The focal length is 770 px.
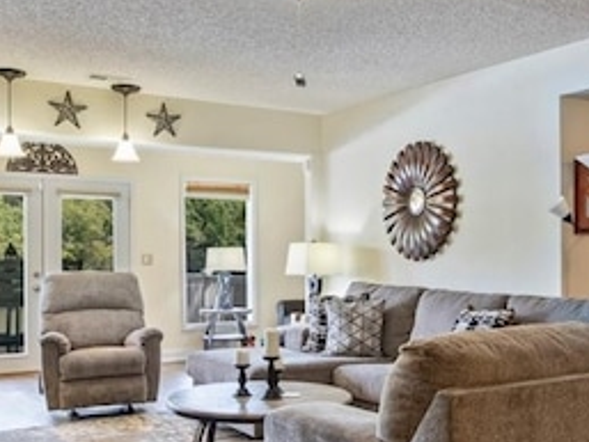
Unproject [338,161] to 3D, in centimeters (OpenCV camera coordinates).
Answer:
(41, -52, 699)

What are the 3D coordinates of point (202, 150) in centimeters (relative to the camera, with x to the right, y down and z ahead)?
(-75, -58, 671)

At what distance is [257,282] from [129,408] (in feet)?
11.2

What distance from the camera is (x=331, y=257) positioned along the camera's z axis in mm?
6674

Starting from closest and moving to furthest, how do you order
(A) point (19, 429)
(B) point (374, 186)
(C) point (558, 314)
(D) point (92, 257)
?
(C) point (558, 314)
(A) point (19, 429)
(B) point (374, 186)
(D) point (92, 257)

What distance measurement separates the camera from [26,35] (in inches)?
187

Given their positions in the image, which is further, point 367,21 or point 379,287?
point 379,287

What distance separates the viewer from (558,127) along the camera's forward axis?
4831mm

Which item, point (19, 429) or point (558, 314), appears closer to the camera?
point (558, 314)

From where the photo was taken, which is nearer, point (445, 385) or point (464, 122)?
point (445, 385)

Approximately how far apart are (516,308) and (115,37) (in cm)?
289

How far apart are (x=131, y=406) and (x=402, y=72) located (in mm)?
3172

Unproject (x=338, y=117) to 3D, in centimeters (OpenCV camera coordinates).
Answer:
(41, -91, 700)

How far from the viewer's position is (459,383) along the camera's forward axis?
6.51 feet

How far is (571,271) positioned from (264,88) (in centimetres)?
273

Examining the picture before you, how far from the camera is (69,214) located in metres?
8.39

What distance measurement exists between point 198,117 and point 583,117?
314cm

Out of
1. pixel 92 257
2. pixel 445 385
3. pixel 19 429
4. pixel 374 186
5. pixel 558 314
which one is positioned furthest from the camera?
pixel 92 257

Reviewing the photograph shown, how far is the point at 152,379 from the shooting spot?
585 cm

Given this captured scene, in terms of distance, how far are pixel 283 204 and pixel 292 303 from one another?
154 centimetres

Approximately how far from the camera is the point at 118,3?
13.6 feet

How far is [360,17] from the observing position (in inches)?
169

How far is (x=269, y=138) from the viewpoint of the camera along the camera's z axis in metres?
6.96
